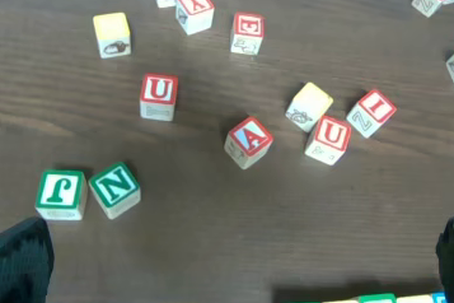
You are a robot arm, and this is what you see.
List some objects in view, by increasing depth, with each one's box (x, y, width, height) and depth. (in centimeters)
- wooden picture block: [36, 169, 50, 51]; 30.9 cm
- wooden picture block: [225, 117, 48, 52]; 36.1 cm
- wooden picture block: [140, 74, 38, 47]; 36.8 cm
- wooden picture block: [305, 116, 47, 50]; 37.7 cm
- wooden picture block: [286, 83, 47, 49]; 39.2 cm
- wooden picture block: [93, 13, 38, 46]; 39.6 cm
- wooden picture block: [346, 90, 51, 49]; 40.1 cm
- wooden picture block: [230, 11, 35, 44]; 42.8 cm

